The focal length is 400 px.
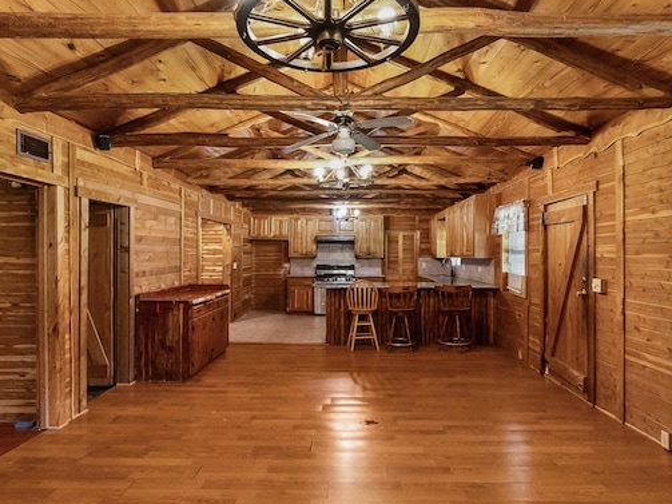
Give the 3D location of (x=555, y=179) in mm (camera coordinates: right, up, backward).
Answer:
(2407, 788, -4414)

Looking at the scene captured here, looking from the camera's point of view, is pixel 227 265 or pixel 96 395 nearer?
pixel 96 395

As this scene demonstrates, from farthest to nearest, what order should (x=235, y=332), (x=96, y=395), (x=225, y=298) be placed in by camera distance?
(x=235, y=332), (x=225, y=298), (x=96, y=395)

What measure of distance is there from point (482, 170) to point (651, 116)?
117 inches

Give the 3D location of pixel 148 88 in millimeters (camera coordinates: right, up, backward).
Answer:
(-1571, 1367, -3450)

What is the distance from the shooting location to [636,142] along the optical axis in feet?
10.4

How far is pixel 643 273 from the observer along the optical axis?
3082 mm

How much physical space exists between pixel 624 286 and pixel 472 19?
102 inches

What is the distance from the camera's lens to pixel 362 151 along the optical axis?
221 inches

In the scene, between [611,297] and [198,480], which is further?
[611,297]

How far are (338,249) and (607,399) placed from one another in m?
6.52

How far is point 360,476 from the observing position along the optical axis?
2.50 metres

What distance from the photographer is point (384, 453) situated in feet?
9.10

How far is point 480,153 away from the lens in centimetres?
535

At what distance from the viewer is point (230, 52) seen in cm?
296

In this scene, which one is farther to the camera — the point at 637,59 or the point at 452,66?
the point at 452,66

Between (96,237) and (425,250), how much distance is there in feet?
23.1

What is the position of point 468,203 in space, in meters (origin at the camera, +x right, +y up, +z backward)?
(2.24, 0.81, -6.81)

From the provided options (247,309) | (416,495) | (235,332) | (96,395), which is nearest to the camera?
(416,495)

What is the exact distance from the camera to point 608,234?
11.5 ft

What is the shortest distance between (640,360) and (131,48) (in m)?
4.40

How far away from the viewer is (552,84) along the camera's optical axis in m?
3.31

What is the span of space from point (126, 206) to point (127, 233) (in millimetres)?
280
